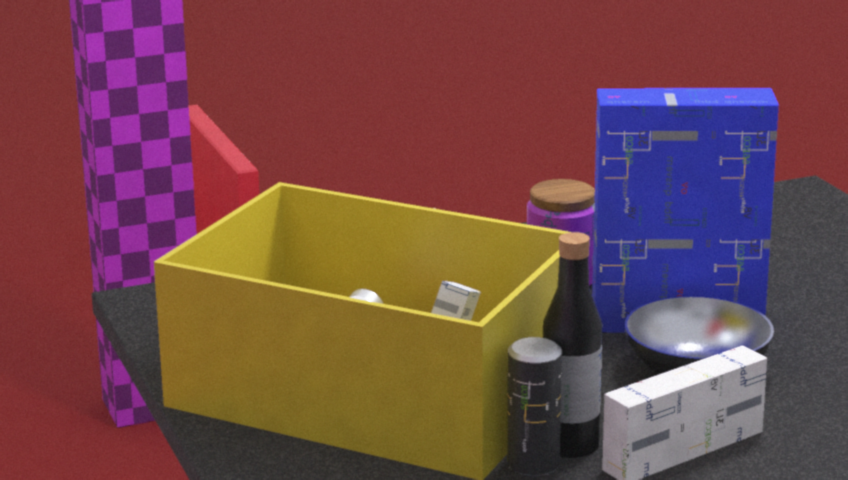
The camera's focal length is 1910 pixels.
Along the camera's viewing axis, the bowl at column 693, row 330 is 2.19m out.
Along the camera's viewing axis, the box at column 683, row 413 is 1.92m out.
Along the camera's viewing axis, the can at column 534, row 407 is 1.89m out.
